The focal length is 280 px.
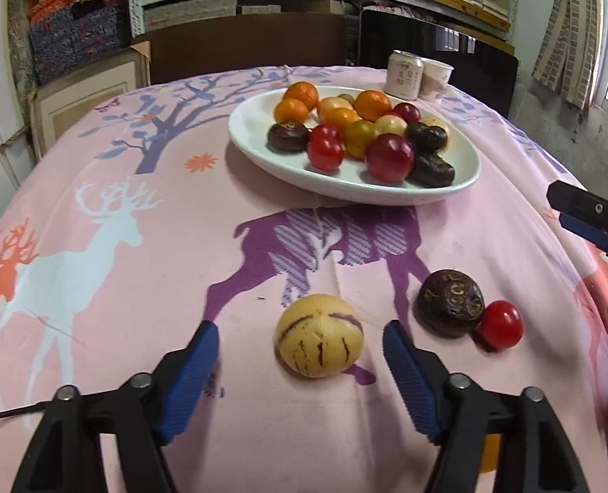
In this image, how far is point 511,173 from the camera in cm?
28.1

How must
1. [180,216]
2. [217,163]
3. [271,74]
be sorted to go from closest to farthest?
[180,216], [217,163], [271,74]

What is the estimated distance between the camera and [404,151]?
20.2 centimetres

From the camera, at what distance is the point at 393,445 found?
10.3 cm

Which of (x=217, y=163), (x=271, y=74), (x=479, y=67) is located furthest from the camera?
(x=479, y=67)

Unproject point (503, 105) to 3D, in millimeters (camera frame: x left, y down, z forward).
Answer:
(-1141, -813, 1143)

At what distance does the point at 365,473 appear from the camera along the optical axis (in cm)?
9.4

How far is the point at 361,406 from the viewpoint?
0.118 m

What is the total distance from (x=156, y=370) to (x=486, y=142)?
1.523 feet

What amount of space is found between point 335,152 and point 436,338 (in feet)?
0.516

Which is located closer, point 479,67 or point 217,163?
point 217,163

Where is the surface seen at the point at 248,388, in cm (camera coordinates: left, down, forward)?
(2.7, 6.9, 12.2)

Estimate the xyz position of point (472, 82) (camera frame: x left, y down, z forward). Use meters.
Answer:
(-1.001, -0.982, 1.229)

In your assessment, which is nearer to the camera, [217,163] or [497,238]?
[497,238]

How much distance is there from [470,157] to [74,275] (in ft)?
1.198

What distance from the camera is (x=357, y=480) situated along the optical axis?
0.300ft

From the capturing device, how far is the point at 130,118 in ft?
1.165

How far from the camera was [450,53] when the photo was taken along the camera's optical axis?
67.66 inches

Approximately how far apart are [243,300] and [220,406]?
0.204 feet

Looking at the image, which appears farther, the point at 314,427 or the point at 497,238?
the point at 497,238

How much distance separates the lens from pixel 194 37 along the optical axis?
821 millimetres

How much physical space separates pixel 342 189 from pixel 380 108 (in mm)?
190

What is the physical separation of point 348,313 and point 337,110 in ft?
0.725
